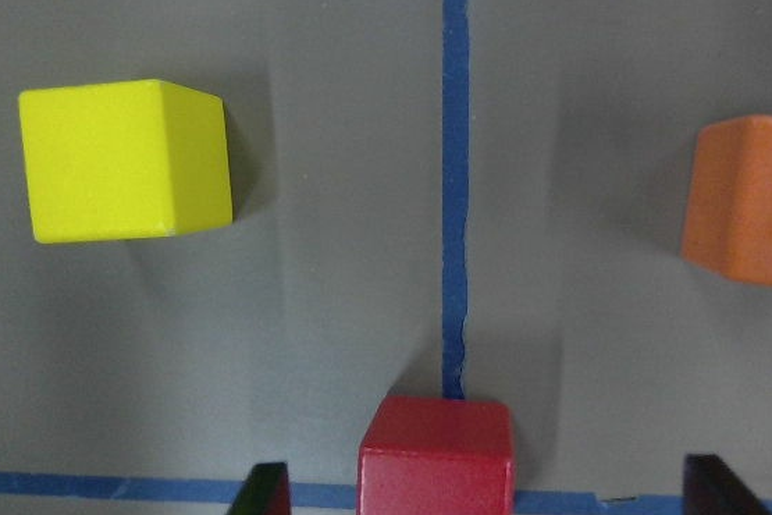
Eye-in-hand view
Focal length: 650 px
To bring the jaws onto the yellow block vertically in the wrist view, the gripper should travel 3 inches up.
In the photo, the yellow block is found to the left of the gripper.
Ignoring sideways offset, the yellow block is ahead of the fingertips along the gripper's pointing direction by 2 inches.
